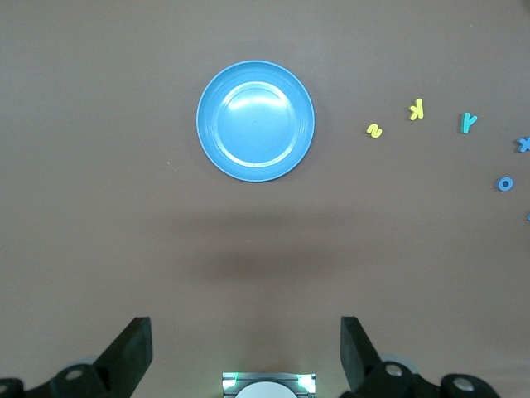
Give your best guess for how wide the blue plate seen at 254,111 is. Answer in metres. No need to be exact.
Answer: I'd say 0.20 metres.
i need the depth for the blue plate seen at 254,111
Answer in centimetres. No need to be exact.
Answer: I'd estimate 55 centimetres.
